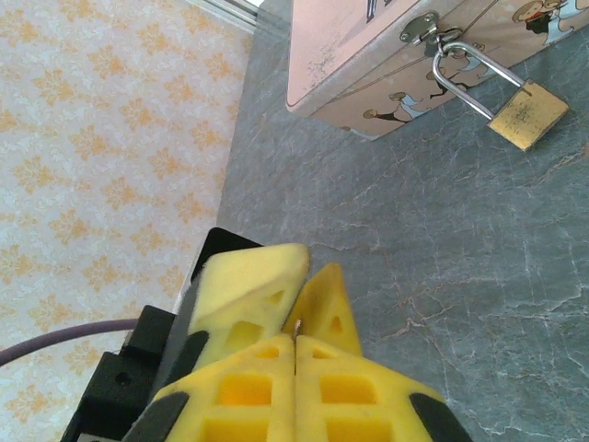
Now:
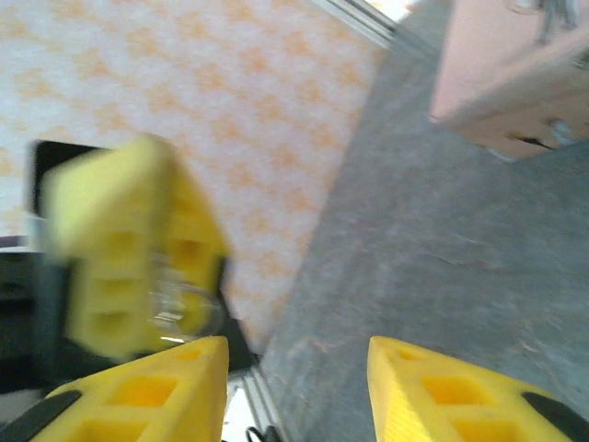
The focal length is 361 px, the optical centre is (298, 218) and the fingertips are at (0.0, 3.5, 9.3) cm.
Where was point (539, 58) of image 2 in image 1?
[368, 33]
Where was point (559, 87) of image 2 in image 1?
[393, 62]
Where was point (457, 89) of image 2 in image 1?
[305, 75]
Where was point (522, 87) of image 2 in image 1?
[360, 65]
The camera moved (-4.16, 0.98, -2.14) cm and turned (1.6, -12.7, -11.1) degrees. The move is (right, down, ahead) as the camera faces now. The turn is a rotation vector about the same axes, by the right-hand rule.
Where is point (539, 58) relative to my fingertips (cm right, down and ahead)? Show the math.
Match in image 1: (368, 33)
Lens distortion: small
Corrected for the turn = (368, 33) rotated by (-1.6, 12.7, 11.1) degrees = (491, 57)
Disparity in x = 491 - 539 = -48 px
Pixels from centre = 491 - 298 = 193 px
Depth = (focal length * move right - pixels from centre * move ahead) / disparity = (361 * (-4.16) - 193 * (-2.14)) / (-48) = (-1501.76 - (-413.02)) / (-48) = -1088.74 / (-48) = 22.7 cm
Right of the camera ~ 15.4 cm
Down from the camera ~ -10.2 cm
Offset = (right, down, depth) - fingertips = (15.4, -10.2, 22.7) - (0.0, 3.5, 9.3) = (15.4, -13.7, 13.4) cm
Is that point where the fingertips would close? no
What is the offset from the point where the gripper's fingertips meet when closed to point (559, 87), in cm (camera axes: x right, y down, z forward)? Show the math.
Match in image 1: (393, 62)
Lens distortion: small
Corrected for the turn = (393, 62) rotated by (-1.6, 12.7, 11.1) degrees = (514, 90)
Disparity in x = 514 - 559 = -45 px
Pixels from centre = 514 - 298 = 216 px
Depth = (focal length * move right - pixels from centre * move ahead) / disparity = (361 * (-4.16) - 216 * (-2.14)) / (-45) = (-1501.76 - (-462.24)) / (-45) = -1039.52 / (-45) = 23.1 cm
Right of the camera ~ 16.9 cm
Down from the camera ~ -8.4 cm
Offset = (right, down, depth) - fingertips = (16.9, -8.4, 23.1) - (0.0, 3.5, 9.3) = (16.9, -11.9, 13.8) cm
Is that point where the fingertips would close? no
